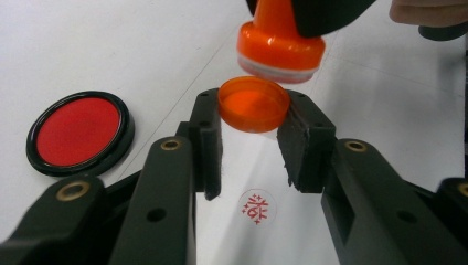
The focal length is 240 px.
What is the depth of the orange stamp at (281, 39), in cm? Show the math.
Real span: about 2.5 cm
Edge pixels: (241, 27), (323, 53)
Span in pixels = sqrt((323 - 241)^2 + (53 - 27)^2) = 86 px
Distance from the camera = focal length * real span / span in pixels = 240 * 2.5 / 86 = 7.0 cm
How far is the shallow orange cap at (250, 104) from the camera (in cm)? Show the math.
Real span: about 2.6 cm
Edge pixels: (218, 95), (286, 114)
Span in pixels = sqrt((286 - 218)^2 + (114 - 95)^2) = 71 px
Distance from the camera = focal length * real span / span in pixels = 240 * 2.6 / 71 = 8.8 cm
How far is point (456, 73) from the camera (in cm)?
20.2
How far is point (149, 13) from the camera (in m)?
0.26
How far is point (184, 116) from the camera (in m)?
0.18
